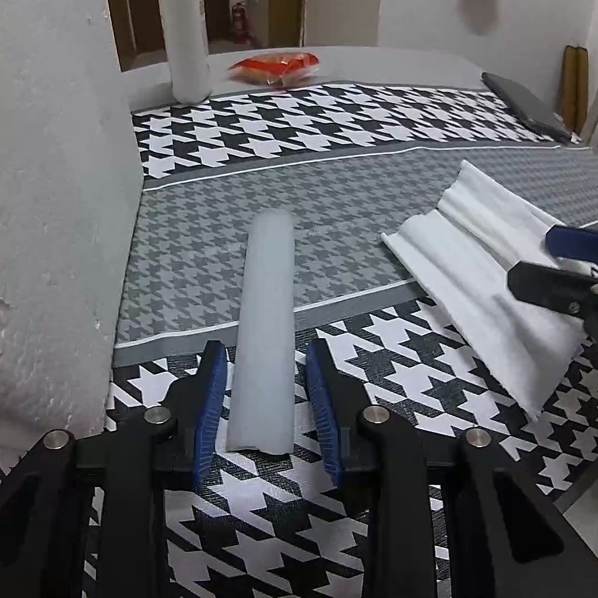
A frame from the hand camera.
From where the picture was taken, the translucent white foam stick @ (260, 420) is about 110 millimeters away.
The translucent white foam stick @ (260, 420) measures 22 millimeters across.
